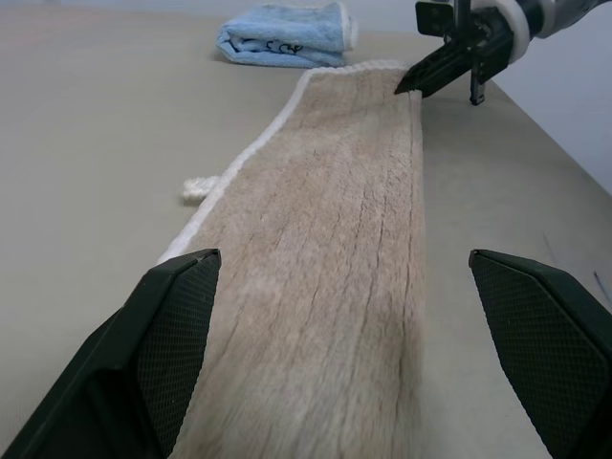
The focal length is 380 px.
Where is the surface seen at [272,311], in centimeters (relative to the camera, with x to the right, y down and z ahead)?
(-1.2, 2.9, 13.7)

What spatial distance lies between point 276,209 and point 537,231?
152 mm

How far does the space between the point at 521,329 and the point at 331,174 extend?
0.533ft

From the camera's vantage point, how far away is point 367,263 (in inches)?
6.42

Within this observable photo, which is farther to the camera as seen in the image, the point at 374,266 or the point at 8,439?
the point at 374,266

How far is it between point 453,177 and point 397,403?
180mm

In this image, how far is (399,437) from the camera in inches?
4.30

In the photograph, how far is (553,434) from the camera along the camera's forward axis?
2.68 inches

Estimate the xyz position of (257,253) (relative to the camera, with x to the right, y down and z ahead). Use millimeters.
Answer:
(-21, 10, 167)

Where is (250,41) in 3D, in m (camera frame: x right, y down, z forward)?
(-0.066, -0.227, 0.441)

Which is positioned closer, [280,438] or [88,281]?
[280,438]

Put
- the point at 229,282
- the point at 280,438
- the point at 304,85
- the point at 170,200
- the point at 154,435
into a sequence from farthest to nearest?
1. the point at 304,85
2. the point at 170,200
3. the point at 229,282
4. the point at 280,438
5. the point at 154,435

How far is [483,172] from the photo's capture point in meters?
0.264

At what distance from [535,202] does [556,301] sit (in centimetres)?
20.4

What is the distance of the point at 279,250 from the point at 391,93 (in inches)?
9.58

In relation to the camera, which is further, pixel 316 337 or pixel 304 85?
pixel 304 85

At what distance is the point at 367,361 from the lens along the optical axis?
0.402 ft

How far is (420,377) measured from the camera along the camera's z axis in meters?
0.127

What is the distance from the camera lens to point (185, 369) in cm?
7.5

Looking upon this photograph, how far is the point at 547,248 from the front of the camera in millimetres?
205

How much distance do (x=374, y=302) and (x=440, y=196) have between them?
4.60 inches

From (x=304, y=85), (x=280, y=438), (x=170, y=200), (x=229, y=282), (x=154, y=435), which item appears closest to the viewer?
(x=154, y=435)

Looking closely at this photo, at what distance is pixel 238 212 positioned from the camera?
194 millimetres
